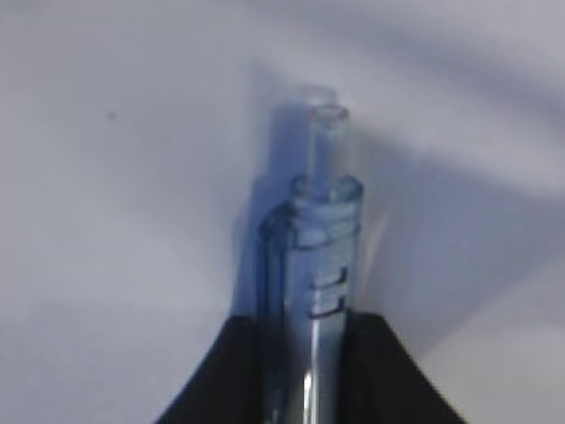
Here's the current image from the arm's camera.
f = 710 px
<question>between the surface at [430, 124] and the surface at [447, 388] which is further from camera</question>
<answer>The surface at [447, 388]</answer>
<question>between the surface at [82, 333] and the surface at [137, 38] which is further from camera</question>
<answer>The surface at [82, 333]</answer>
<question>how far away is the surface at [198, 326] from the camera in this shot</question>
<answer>11.7 centimetres</answer>
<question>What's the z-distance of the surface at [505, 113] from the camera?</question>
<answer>9.7 centimetres</answer>
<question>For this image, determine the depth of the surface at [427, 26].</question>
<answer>9.3 centimetres</answer>
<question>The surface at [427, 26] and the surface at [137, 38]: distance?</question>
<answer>3.9 centimetres</answer>
